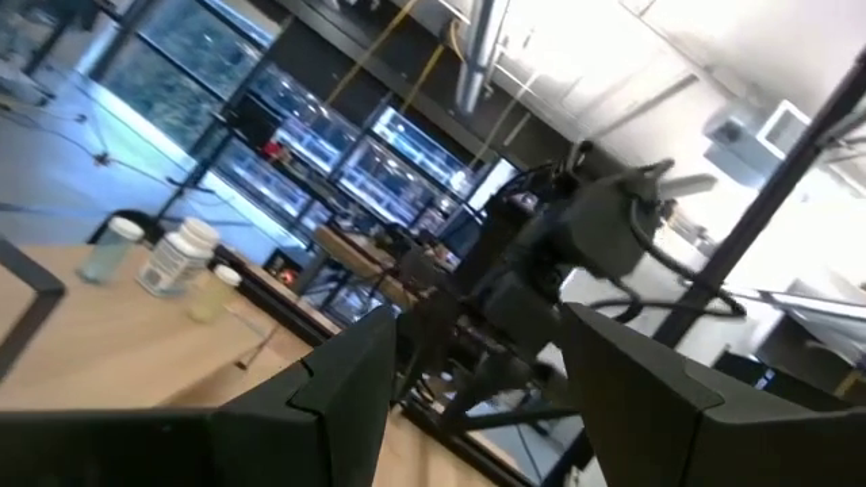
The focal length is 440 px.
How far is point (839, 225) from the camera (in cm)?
285.0
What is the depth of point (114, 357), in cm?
33.3
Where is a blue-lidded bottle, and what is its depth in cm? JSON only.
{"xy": [125, 232], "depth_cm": 40.1}
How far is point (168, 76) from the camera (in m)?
3.890
